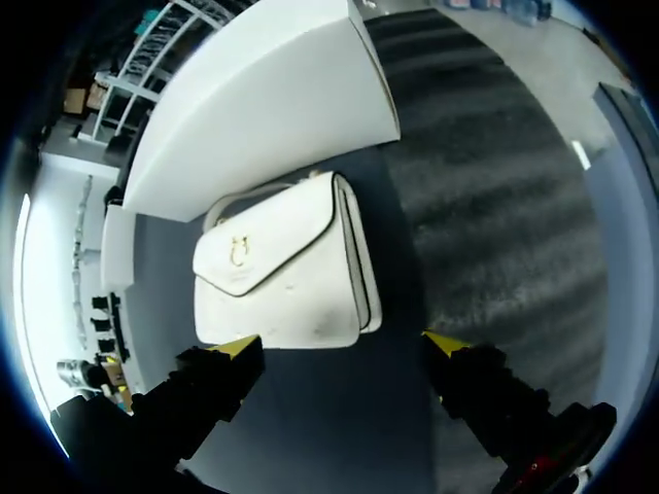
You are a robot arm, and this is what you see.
the point at (x=322, y=327) → the point at (x=401, y=362) length (m) = 0.090
direct distance the point at (x=352, y=80)–the point at (x=216, y=178) (m) = 0.190
depth of the point at (x=352, y=80) (m) = 0.118
depth to the point at (x=401, y=362) (m) = 0.175
the point at (x=358, y=139) depth estimate (m) = 0.193
depth to the point at (x=216, y=178) (m) = 0.220
the point at (x=410, y=203) distance from viewpoint (m) = 0.184
